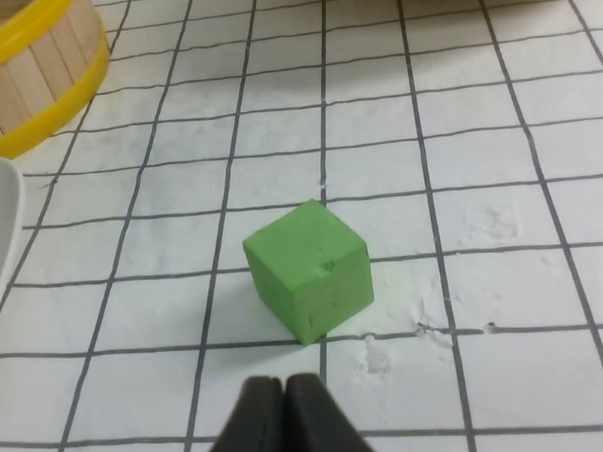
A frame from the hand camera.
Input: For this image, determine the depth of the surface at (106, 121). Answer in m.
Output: 0.393m
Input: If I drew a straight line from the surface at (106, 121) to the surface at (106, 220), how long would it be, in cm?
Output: 9.0cm
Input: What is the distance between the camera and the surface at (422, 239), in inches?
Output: 11.4in
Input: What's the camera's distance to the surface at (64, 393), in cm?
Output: 25.5cm
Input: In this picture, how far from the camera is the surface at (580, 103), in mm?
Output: 339mm
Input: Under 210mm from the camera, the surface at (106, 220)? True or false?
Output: false
